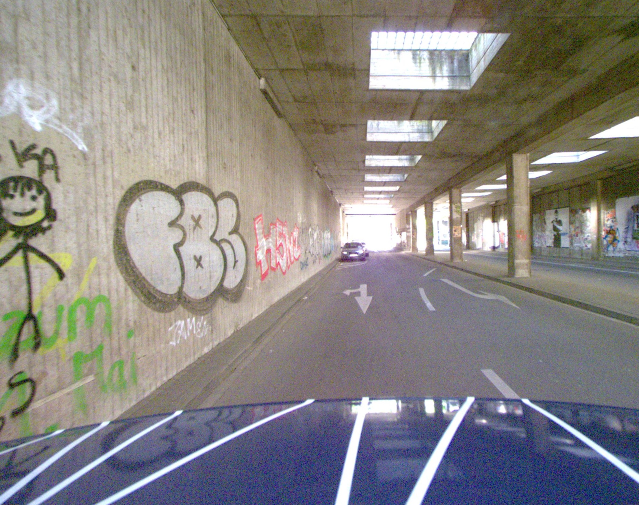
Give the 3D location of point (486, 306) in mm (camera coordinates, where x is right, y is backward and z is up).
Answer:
(3939, -6815, -1268)

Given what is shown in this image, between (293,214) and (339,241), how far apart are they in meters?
18.0

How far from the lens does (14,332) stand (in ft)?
7.34

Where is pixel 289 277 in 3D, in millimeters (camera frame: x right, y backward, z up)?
(-767, -9212, -700)

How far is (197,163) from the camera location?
14.0ft

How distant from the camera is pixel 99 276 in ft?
9.35

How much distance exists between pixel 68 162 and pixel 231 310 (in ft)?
10.4

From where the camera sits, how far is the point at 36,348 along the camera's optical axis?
236 cm

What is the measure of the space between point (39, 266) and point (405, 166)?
44.6ft

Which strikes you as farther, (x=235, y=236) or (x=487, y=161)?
(x=487, y=161)

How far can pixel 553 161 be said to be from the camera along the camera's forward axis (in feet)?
42.1

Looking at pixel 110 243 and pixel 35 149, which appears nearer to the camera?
pixel 35 149

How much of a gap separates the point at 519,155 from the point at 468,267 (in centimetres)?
661

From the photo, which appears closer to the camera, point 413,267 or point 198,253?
point 198,253

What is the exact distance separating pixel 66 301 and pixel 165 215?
1.34 metres

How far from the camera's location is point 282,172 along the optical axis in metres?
8.66

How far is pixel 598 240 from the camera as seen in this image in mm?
15132

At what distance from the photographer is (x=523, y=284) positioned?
869 cm

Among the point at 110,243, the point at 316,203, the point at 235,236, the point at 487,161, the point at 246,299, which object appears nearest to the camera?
the point at 110,243

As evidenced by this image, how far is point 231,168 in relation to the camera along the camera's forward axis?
5.35 metres

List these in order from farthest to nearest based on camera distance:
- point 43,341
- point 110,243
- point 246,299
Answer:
point 246,299 → point 110,243 → point 43,341

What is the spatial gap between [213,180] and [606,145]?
1319 cm

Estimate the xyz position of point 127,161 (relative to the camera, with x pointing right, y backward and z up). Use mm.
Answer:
(-1719, -3143, 845)
